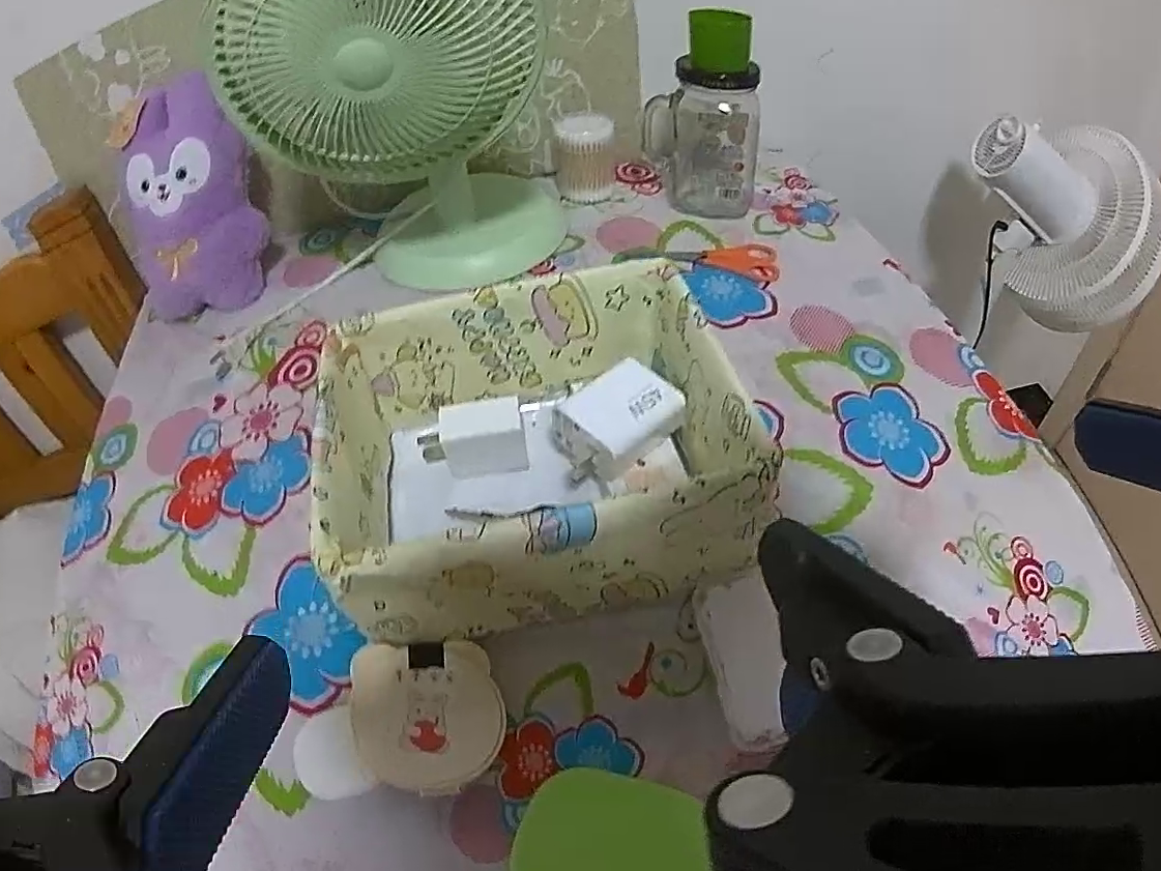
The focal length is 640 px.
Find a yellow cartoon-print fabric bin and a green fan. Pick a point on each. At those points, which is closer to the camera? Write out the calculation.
Yellow cartoon-print fabric bin: at (525, 337), depth ~ 35.9 cm
Green fan: at (376, 28), depth ~ 29.2 cm
Depths: 29.2 < 35.9
Answer: green fan
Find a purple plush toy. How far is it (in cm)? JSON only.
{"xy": [198, 234], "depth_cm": 47.5}
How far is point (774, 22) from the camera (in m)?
0.509
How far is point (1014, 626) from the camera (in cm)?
27.8
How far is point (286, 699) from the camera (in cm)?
10.8
